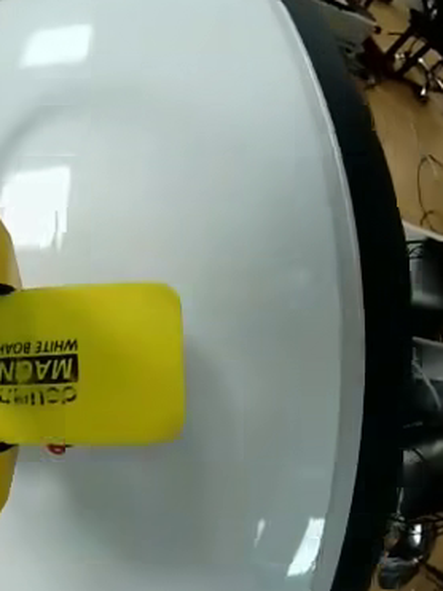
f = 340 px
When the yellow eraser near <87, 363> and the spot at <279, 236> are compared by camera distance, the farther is the spot at <279, 236>.
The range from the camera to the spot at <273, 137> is 18.7 cm.
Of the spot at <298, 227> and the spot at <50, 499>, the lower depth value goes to the spot at <50, 499>.
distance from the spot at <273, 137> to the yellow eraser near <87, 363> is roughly 16.8 cm
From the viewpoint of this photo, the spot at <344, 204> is 18.8 cm away.
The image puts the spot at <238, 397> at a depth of 15.5 cm.
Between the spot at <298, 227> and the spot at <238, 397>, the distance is 9.5 cm.
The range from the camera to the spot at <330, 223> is 18.3 cm.
